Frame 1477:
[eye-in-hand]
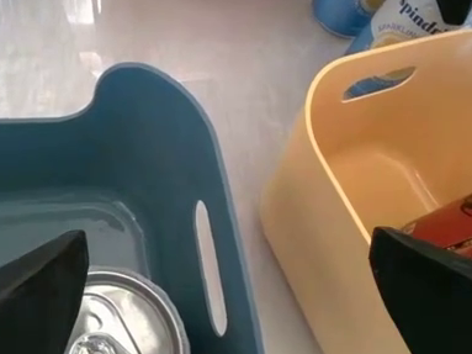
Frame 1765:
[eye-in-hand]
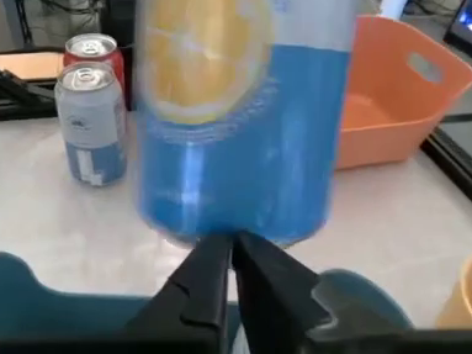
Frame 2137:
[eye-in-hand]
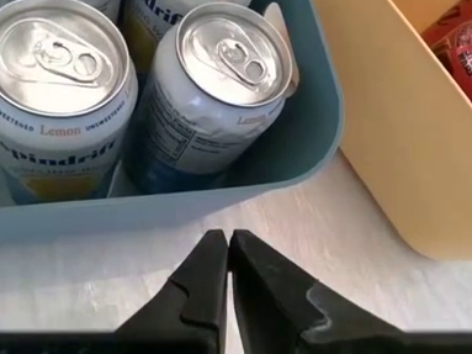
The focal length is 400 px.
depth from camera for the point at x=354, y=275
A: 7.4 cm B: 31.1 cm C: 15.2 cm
B
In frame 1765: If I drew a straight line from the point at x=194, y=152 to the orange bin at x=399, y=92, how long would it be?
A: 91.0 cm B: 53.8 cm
B
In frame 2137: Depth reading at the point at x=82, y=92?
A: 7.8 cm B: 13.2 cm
B
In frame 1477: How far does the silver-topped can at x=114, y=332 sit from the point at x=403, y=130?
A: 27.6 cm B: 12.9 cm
A
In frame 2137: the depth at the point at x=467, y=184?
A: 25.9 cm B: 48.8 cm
A
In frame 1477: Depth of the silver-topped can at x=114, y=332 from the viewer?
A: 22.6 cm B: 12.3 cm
B
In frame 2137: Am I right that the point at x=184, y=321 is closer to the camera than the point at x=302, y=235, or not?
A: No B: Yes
B
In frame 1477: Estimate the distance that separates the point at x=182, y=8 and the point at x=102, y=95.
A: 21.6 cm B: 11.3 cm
A
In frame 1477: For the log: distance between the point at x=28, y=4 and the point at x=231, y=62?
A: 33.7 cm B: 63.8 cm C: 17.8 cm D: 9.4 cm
C
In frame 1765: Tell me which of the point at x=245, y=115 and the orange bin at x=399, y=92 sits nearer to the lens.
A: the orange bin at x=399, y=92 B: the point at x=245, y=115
B
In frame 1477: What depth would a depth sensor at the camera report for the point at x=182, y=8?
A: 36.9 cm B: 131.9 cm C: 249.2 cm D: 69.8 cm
A
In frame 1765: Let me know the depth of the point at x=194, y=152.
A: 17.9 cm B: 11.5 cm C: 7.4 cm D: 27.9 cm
B
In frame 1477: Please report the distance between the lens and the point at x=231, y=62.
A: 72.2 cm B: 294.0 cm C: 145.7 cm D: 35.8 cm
D
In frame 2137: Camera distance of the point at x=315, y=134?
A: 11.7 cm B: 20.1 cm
B
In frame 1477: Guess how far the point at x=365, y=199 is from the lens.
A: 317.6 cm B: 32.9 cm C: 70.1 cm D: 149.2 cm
B
